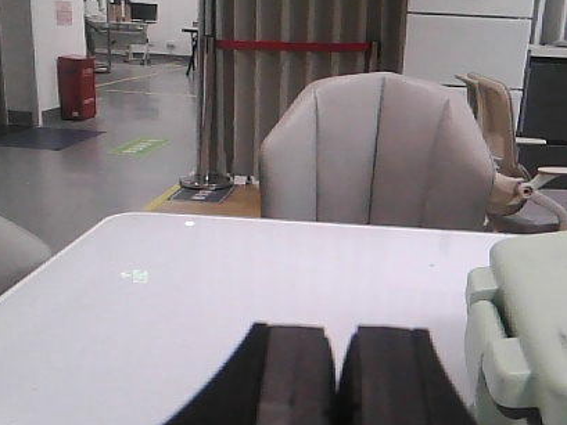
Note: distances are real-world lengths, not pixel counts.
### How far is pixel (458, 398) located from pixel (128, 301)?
Best guess: 24.7 in.

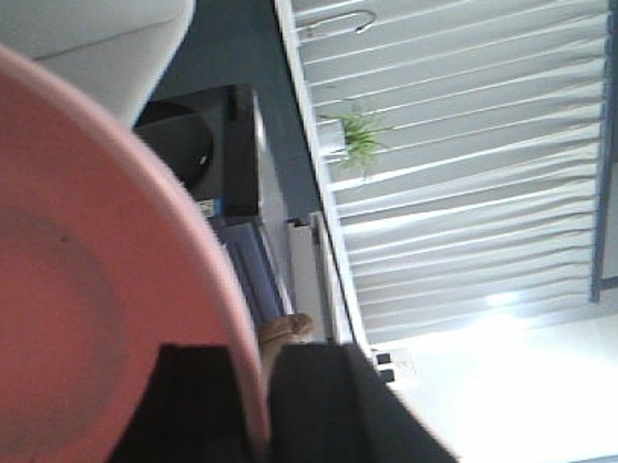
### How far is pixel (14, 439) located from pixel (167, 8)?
Best guess: 41.7 in.

